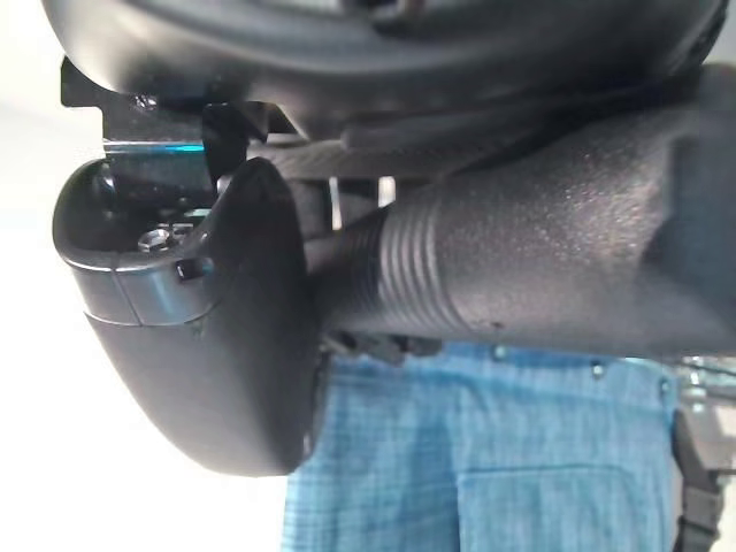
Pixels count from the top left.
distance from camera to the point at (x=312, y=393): 0.090 m.
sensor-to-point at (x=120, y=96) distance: 0.056 m.
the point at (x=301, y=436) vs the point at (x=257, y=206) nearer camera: The point at (x=257, y=206).
